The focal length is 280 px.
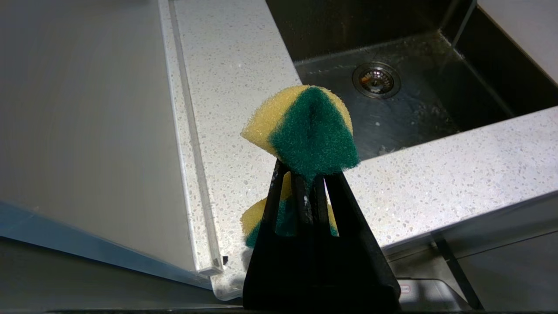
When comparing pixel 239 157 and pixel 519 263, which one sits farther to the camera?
pixel 519 263

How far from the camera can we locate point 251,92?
1.276 feet

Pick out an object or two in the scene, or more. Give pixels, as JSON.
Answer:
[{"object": "soft yellow foam sponge", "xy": [305, 130]}]

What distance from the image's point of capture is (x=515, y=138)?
0.338m

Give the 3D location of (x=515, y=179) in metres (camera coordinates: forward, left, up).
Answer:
(0.315, -0.266, -0.021)

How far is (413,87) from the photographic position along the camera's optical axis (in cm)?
65.9

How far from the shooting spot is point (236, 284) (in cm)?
27.6

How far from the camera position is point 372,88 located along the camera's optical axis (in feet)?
2.179

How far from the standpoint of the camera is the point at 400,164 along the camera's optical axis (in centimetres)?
32.8

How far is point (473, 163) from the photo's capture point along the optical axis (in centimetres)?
32.5

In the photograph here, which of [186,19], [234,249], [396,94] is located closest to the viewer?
[234,249]

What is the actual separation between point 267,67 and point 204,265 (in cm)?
27.9

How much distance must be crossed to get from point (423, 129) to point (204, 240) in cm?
51.4

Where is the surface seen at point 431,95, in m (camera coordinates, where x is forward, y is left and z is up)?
(0.644, -0.349, 0.150)

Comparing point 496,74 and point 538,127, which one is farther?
point 496,74

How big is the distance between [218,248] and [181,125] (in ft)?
0.532

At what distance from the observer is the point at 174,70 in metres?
0.403

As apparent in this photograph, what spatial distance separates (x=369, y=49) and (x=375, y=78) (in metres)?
0.089
